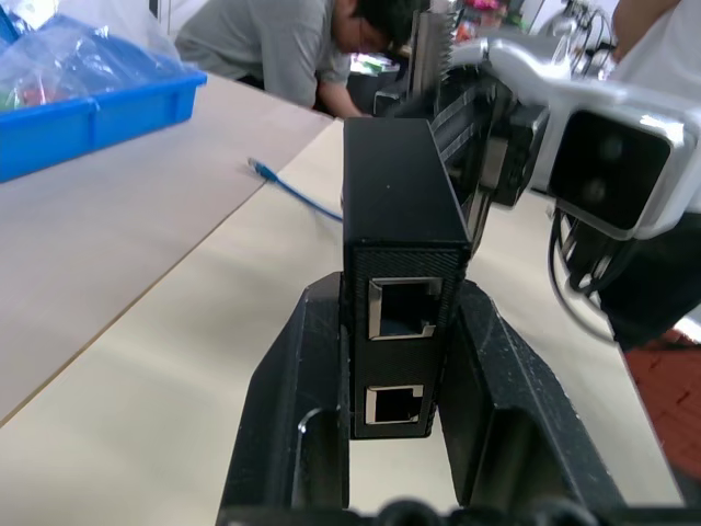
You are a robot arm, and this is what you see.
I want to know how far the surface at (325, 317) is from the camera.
It's about 7.7 cm away.

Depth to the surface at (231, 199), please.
It's about 42.7 cm away.

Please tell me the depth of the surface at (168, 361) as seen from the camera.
Roughly 26.0 cm.

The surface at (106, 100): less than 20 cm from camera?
no

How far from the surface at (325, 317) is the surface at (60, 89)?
Looks like 45.8 cm.

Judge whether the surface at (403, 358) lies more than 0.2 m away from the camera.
no

